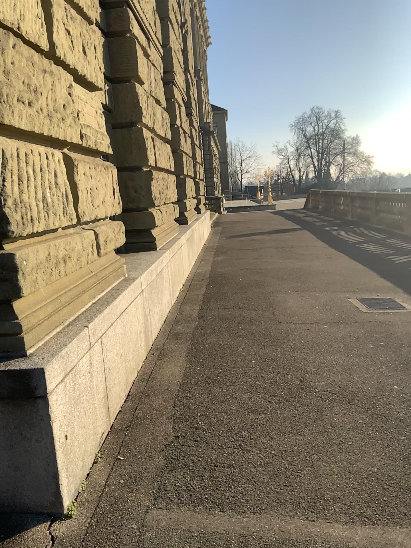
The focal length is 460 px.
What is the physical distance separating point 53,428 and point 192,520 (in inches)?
29.4

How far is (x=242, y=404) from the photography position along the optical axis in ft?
10.2

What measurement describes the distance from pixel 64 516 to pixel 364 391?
2111 mm

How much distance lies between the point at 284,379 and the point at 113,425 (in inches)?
52.7

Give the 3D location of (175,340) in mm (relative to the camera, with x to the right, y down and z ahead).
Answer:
(-288, 719, 4531)

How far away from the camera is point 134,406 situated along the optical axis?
123 inches

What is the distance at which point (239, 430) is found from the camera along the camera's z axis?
2.79 m

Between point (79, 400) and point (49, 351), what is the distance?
1.02ft

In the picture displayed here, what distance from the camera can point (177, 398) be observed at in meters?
3.26

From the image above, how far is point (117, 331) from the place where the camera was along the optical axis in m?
3.10

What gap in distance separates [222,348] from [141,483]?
6.52ft

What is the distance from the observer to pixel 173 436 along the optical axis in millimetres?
2746

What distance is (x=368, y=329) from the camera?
453 cm

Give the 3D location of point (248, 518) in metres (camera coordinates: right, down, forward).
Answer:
(0.20, 1.12, 2.05)

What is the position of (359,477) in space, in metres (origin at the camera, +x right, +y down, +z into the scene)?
(0.78, 1.06, 2.31)

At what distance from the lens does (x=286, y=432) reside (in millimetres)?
2736

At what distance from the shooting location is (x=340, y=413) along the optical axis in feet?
9.63
